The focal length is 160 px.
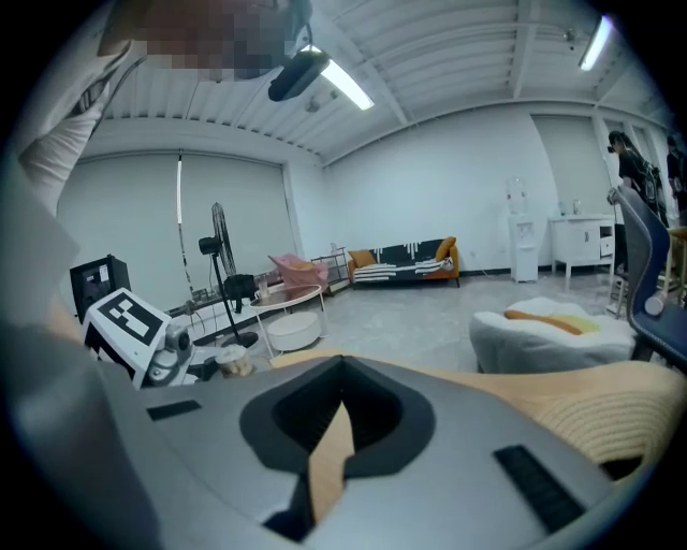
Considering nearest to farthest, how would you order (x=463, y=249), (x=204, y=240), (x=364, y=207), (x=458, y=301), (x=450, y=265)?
(x=204, y=240) < (x=458, y=301) < (x=450, y=265) < (x=463, y=249) < (x=364, y=207)

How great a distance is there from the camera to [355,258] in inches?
107.38

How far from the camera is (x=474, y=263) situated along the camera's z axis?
2195 mm

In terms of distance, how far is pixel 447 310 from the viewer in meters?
1.402

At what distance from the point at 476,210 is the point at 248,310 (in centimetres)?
366.1

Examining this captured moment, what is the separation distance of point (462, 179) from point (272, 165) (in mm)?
3258

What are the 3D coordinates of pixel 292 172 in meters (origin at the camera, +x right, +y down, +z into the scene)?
(-0.979, -1.885, 2.591)

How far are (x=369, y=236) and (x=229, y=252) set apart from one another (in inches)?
96.98

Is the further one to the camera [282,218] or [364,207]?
[364,207]

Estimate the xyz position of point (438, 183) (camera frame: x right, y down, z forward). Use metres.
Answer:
(1.518, -1.507, 2.223)

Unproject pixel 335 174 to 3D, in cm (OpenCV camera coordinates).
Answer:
(-23.0, -221.9, 322.1)

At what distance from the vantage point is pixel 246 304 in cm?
194.7

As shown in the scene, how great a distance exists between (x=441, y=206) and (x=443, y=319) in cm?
195.4

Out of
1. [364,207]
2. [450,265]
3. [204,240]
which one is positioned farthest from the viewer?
[364,207]

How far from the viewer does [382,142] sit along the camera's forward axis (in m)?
2.518

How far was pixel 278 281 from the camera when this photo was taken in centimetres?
267.9

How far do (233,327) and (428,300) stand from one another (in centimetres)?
216.4

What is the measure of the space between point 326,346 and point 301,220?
225.8cm

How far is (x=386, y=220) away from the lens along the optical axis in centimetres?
288.0

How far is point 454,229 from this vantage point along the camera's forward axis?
2269mm

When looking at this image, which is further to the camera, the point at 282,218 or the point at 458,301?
the point at 282,218

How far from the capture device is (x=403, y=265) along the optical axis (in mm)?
2263

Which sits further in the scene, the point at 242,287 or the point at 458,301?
the point at 242,287
